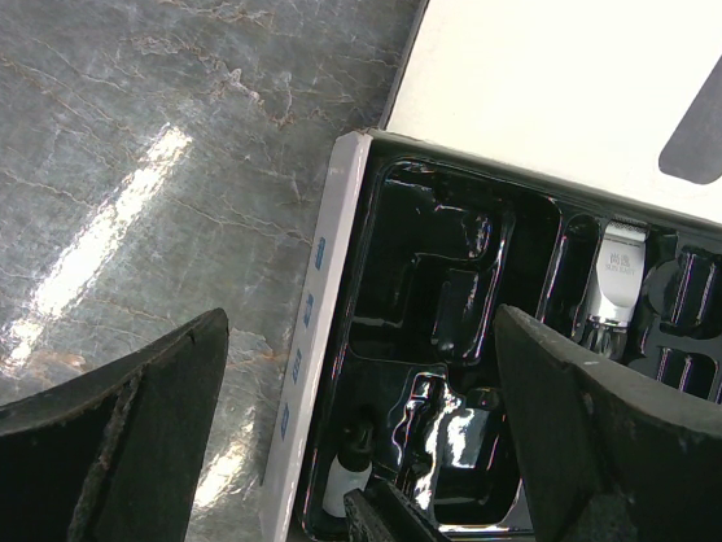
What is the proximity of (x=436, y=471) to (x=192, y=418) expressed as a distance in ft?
0.60

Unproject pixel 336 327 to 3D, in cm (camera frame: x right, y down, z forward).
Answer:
(-1.2, 2.6, 23.9)

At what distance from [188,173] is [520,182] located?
16.8 centimetres

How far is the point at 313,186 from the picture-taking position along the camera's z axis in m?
0.27

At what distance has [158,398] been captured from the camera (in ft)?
0.33

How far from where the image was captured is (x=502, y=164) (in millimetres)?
236

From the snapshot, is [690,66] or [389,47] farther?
[389,47]

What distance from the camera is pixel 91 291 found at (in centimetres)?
25.4

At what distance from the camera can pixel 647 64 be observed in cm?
21.7

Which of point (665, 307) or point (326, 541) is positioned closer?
point (326, 541)

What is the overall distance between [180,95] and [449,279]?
17.0cm

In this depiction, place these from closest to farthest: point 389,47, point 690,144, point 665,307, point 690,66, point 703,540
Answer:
point 703,540 < point 690,66 < point 690,144 < point 389,47 < point 665,307

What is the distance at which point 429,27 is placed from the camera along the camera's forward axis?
19.6 cm

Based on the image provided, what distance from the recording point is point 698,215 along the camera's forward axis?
0.873 ft

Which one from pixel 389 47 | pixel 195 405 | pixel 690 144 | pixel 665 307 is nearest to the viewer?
pixel 195 405

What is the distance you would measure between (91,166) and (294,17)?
12.6cm

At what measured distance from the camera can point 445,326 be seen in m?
0.28

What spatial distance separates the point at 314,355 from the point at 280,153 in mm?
109

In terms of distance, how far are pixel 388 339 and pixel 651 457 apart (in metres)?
0.21

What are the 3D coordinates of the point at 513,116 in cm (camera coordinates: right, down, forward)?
(6.7, -6.8, 22.1)

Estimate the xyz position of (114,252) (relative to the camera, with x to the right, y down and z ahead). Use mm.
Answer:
(-123, -9, 253)

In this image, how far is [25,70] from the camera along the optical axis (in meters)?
0.23

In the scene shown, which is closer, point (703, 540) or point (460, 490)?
point (703, 540)
